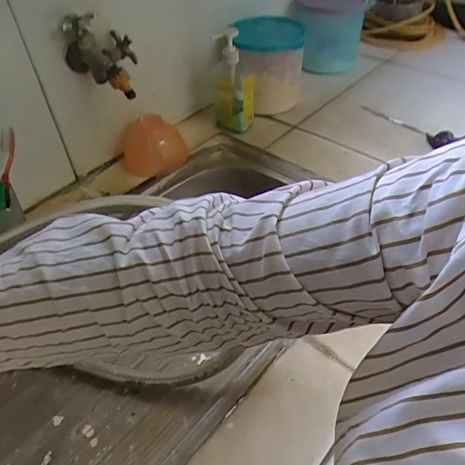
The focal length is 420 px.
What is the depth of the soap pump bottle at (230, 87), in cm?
84.1
